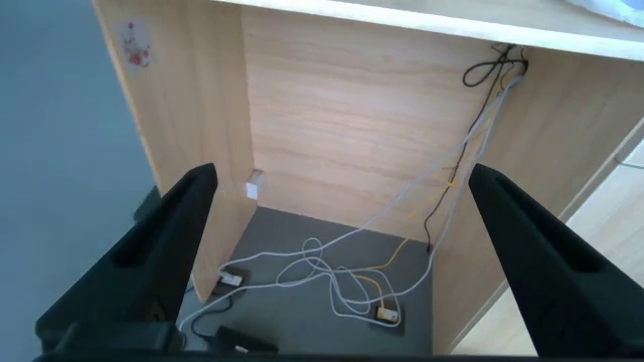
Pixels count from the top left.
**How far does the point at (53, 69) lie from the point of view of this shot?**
205.0 centimeters

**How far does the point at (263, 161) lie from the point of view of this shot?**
122.1 centimeters

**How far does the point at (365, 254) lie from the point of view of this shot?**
125.6 centimeters

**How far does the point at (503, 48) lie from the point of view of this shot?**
83.0 centimeters

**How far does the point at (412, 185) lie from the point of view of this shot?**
114.3 centimeters

